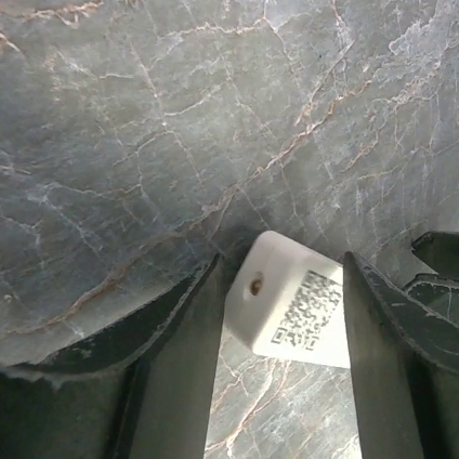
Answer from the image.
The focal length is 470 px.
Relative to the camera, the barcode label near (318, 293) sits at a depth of 6 inches.
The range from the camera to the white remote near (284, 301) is 6 inches.
